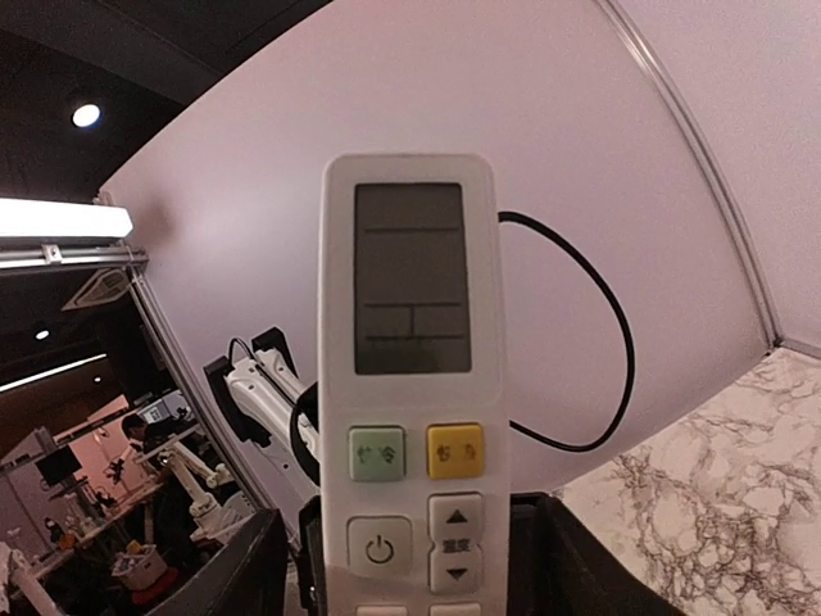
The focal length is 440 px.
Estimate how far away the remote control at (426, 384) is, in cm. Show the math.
Real size ≈ 3.3 cm
Endpoints: (320, 386), (503, 383)
Size in pixels = √((503 - 320)² + (386 - 383)²) = 183 px
Distance from the camera = focal length × real size / size in pixels = 440 × 3.3 / 183 = 7.9 cm
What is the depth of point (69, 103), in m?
1.950
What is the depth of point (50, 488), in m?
2.348
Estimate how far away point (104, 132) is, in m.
2.364
